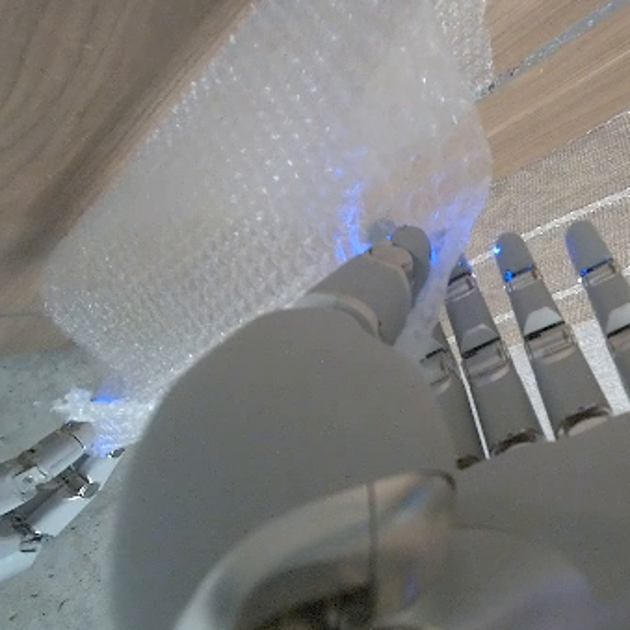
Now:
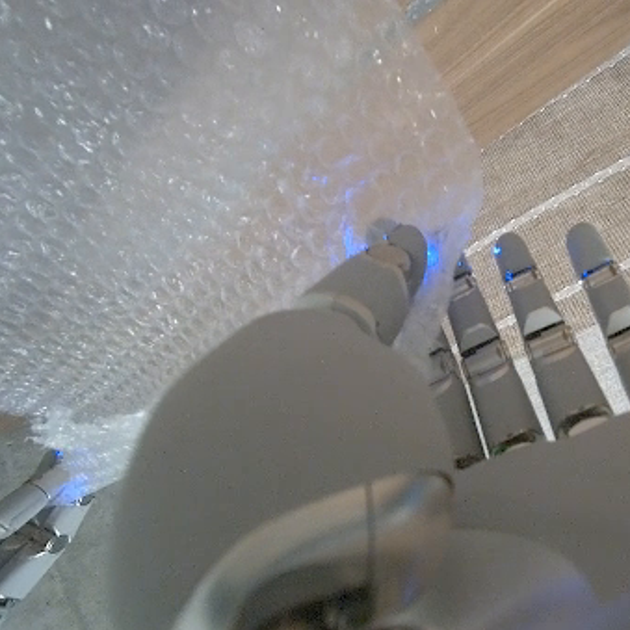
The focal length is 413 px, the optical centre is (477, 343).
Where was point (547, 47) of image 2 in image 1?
[620, 79]
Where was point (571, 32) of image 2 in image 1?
out of view
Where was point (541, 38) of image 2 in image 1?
[616, 73]
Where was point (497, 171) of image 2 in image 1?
[563, 169]
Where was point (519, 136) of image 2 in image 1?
[586, 142]
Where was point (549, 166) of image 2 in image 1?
[608, 169]
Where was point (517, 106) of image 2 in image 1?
[588, 119]
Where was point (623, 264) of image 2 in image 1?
out of view
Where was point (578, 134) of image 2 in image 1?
out of view
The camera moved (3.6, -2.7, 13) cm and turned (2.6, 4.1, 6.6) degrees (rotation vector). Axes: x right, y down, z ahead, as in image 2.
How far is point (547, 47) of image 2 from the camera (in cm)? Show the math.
In image 1: (620, 79)
Lens distortion: small, but non-square pixels can throw off triangulation
Depth: about 40.1 cm
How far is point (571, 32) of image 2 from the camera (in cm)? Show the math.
In image 1: out of view, so can't triangulate
Depth: about 39.6 cm
